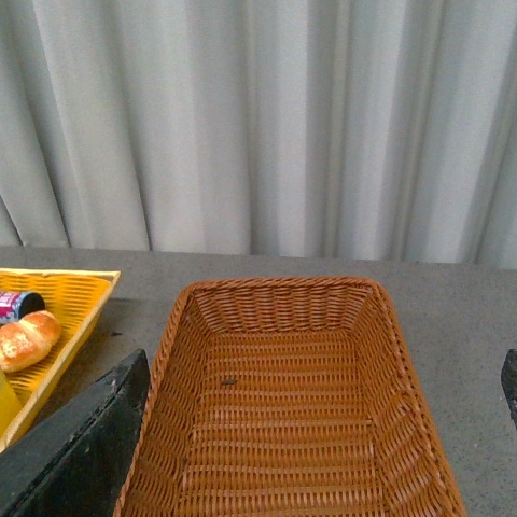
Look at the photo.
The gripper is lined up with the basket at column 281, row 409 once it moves 9mm to the left and 262mm down.
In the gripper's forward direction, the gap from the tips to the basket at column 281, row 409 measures 214mm.
